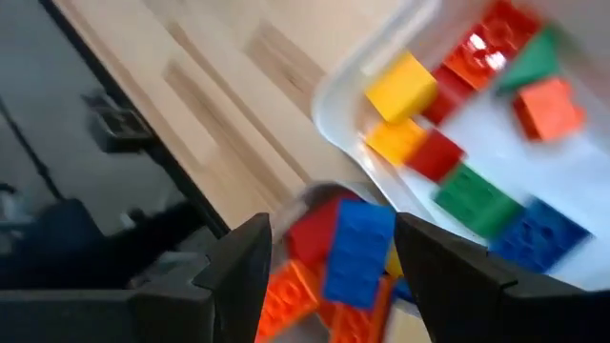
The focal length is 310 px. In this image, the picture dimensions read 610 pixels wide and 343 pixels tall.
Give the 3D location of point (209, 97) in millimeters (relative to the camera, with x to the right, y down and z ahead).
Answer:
(-107, -80, 322)

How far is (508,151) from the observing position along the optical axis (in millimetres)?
210

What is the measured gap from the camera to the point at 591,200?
0.636 feet

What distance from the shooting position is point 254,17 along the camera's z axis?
0.955 feet

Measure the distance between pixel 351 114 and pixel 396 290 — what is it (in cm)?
12.1

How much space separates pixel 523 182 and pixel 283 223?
6.56 inches

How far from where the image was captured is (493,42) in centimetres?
19.0

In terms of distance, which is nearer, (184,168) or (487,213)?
(487,213)

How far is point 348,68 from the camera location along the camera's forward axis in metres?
0.177

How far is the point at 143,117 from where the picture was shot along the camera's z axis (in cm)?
36.7

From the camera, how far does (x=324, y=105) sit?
0.185 m

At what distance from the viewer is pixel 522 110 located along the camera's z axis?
0.189 metres

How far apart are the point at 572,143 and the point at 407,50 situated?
0.121m

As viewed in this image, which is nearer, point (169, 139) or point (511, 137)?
point (511, 137)

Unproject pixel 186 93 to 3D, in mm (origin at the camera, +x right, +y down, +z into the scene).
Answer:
(-136, -87, 335)

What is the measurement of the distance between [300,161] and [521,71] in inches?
6.92

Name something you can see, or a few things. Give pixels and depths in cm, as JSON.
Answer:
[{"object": "blue brick", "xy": [359, 252], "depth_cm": 17.7}]
